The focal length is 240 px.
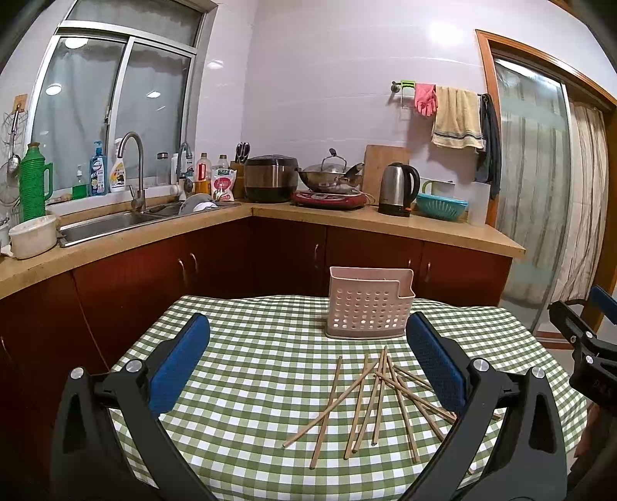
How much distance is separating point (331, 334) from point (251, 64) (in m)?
1.97

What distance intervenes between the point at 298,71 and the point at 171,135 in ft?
3.17

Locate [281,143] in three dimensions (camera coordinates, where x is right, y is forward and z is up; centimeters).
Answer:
(-18.5, 150.1, 72.0)

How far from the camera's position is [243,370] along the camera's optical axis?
0.38 meters

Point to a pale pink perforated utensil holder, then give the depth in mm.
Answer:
[368,306], 463 mm

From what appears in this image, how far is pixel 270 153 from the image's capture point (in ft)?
5.10

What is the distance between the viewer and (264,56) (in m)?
1.37

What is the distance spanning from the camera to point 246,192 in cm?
116.1

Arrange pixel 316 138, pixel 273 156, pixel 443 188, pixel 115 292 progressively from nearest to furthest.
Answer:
1. pixel 115 292
2. pixel 443 188
3. pixel 273 156
4. pixel 316 138

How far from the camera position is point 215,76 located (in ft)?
4.03

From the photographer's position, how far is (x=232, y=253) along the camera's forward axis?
965 millimetres

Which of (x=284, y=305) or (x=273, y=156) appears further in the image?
(x=273, y=156)

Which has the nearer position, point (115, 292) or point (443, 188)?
point (115, 292)

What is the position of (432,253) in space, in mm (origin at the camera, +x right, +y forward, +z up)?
(436, 763, -15)

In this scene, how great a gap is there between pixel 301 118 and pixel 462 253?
1.26 meters

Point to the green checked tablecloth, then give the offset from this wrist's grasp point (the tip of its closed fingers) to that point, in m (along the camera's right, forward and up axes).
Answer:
(251,370), offset (-0.104, 0.253, -0.186)

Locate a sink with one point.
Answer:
(104,227)

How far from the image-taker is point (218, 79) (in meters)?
1.26

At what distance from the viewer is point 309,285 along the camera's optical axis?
1.01 metres

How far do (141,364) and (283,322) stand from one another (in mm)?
495
